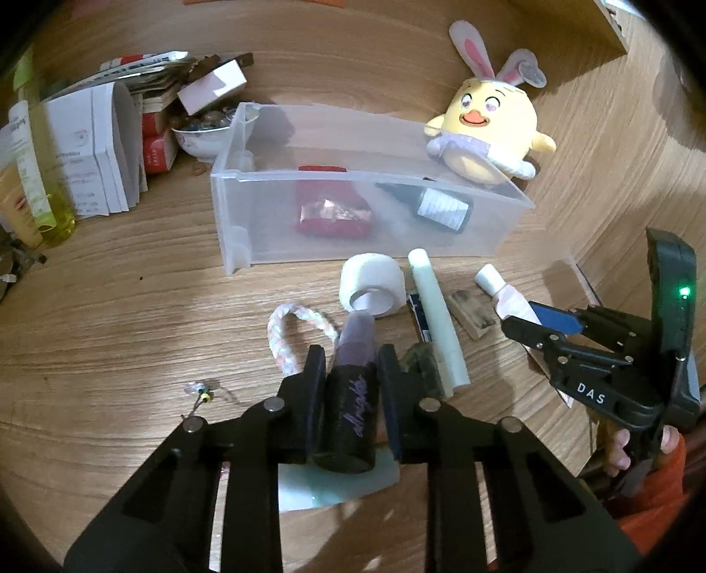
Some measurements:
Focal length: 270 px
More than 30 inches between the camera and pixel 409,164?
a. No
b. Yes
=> a.
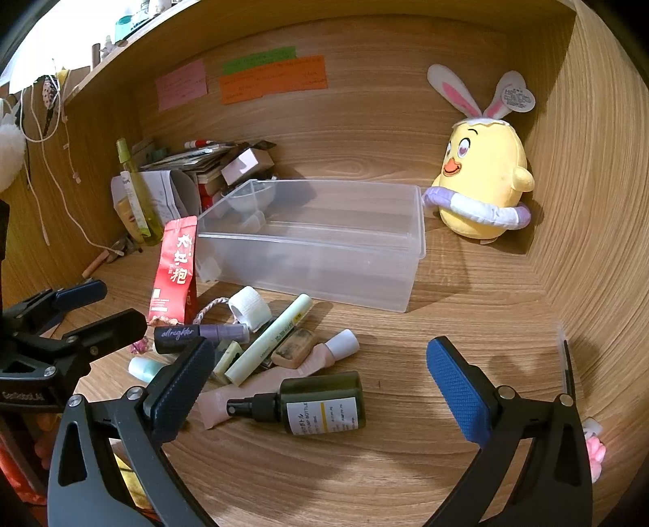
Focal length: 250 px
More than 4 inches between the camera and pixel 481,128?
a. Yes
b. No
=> a.
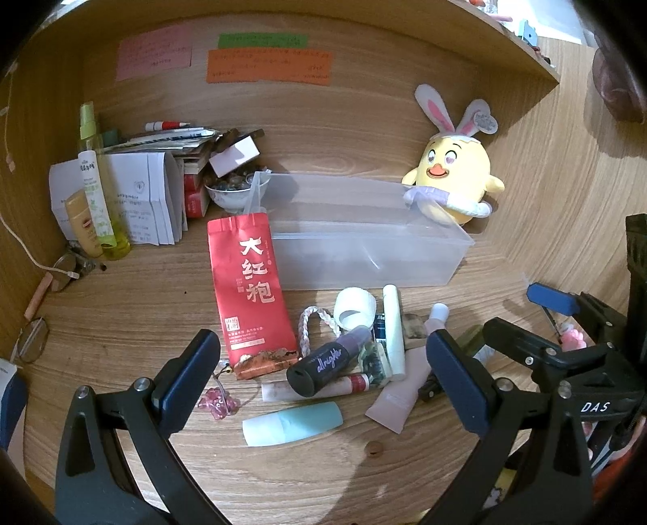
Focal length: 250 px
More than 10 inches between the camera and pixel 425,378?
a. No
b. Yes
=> a.
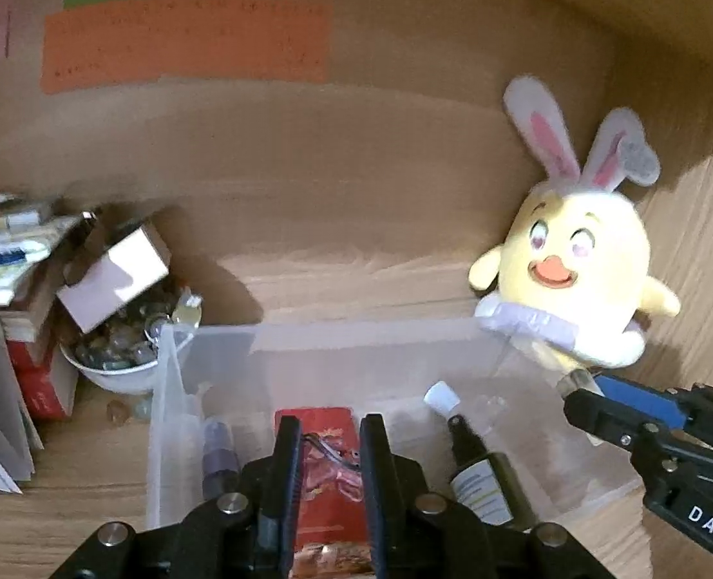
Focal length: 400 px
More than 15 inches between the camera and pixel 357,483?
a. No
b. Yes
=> a.
